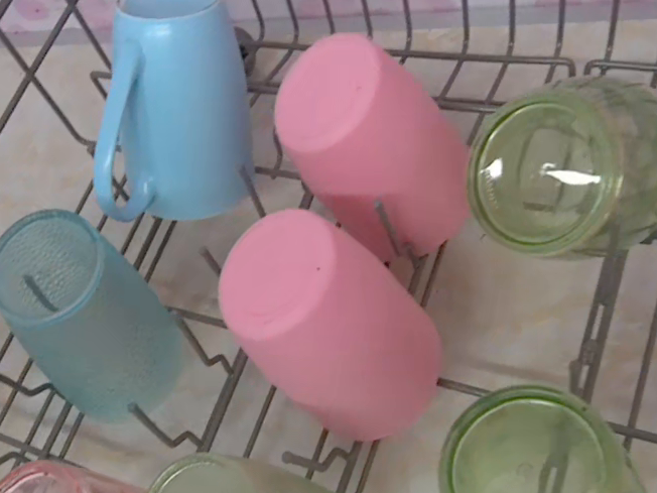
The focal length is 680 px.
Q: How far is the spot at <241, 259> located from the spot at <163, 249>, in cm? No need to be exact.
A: Approximately 22 centimeters
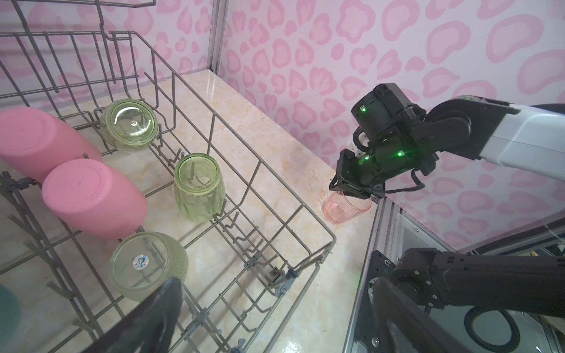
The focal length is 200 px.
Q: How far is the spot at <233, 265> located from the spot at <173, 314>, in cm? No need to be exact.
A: Approximately 29 centimeters
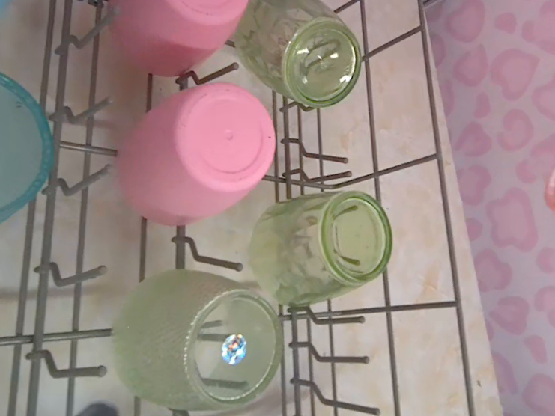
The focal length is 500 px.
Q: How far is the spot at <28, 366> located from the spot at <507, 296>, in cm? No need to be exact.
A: Approximately 63 centimeters
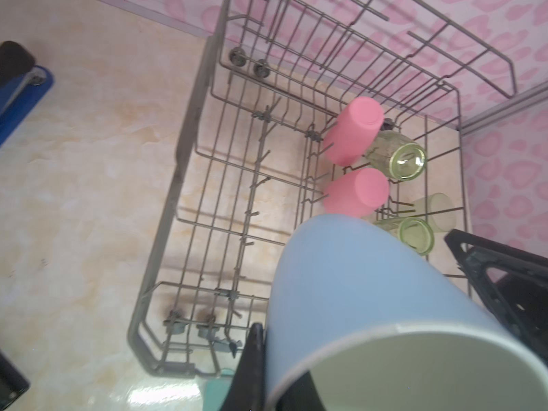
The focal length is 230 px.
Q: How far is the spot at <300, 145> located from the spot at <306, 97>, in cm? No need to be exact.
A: Approximately 11 centimeters
